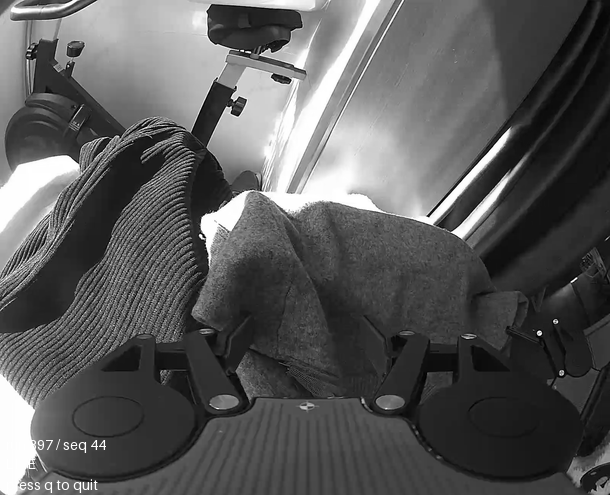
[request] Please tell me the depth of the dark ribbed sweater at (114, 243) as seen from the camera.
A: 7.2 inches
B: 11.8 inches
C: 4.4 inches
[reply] A: 7.2 inches
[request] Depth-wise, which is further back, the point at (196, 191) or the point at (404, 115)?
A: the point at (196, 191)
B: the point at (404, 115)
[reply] B: the point at (404, 115)
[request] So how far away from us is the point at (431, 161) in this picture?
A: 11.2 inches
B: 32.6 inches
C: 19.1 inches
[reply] C: 19.1 inches
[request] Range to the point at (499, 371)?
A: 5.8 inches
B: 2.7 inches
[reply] B: 2.7 inches
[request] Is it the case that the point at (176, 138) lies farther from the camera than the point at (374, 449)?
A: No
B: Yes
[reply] B: Yes
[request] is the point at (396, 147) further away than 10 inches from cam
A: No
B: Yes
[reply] B: Yes
